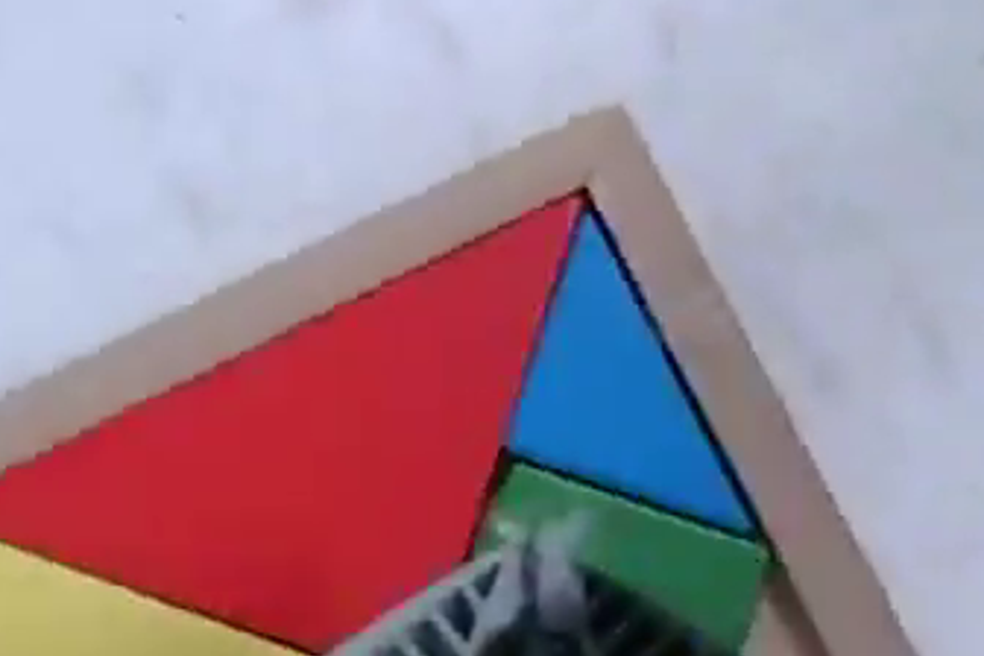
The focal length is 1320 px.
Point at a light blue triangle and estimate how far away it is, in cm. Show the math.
Pixel: (604, 417)
Edges: (514, 453), (676, 369)
Size in the image = sqrt((676 - 514)^2 + (453 - 369)^2) = 182 px
Real size: about 2.4 cm
Depth = focal length * real size / size in the image = 1320 * 2.4 / 182 = 17.4 cm
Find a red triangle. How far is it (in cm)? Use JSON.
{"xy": [300, 484], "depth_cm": 17.0}
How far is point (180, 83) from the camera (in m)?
0.19
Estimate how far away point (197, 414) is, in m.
0.17
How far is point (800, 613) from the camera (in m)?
0.17
